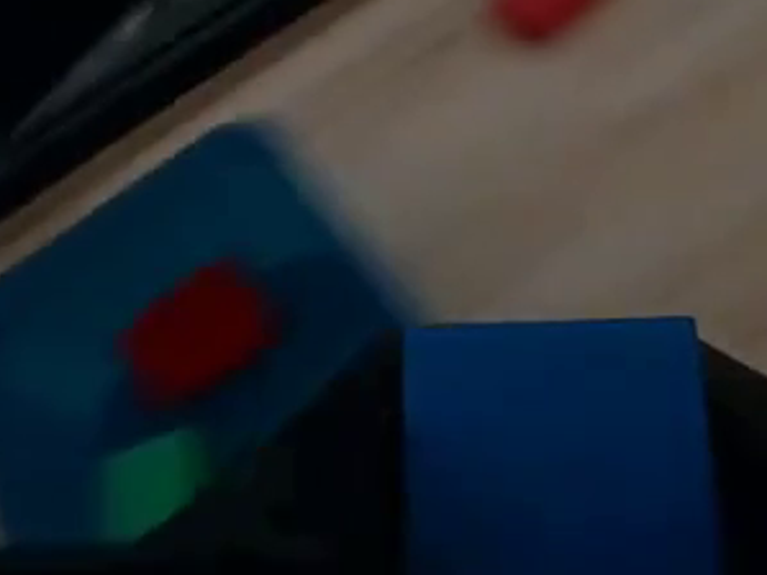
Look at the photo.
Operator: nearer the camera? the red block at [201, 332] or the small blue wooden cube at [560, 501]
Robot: the small blue wooden cube
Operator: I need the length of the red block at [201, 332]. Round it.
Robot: ~5 cm
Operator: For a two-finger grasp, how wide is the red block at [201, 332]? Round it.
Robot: ~4 cm
